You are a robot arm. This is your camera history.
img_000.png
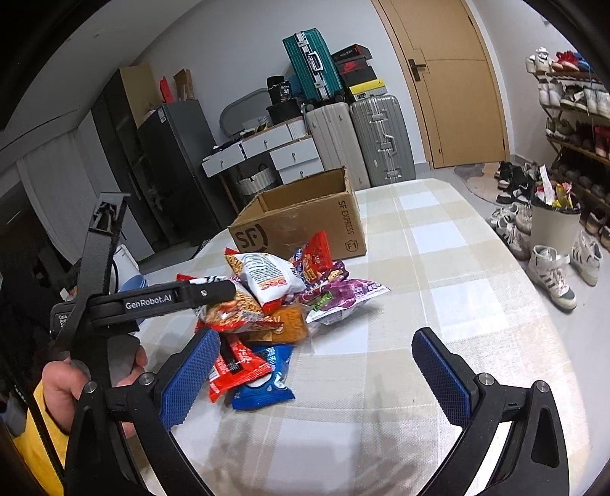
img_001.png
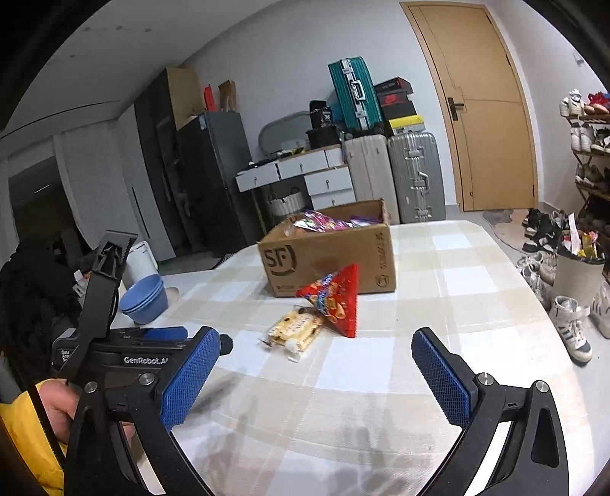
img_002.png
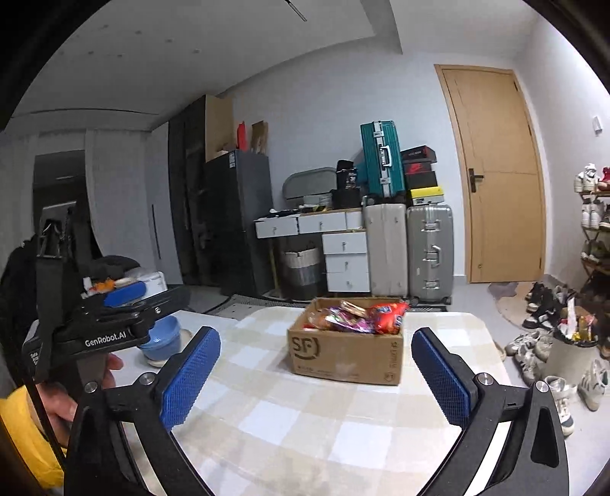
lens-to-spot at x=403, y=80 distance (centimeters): 167
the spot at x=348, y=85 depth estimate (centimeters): 188
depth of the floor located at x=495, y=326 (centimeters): 112
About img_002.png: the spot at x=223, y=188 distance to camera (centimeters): 212
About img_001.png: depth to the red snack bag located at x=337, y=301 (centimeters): 27
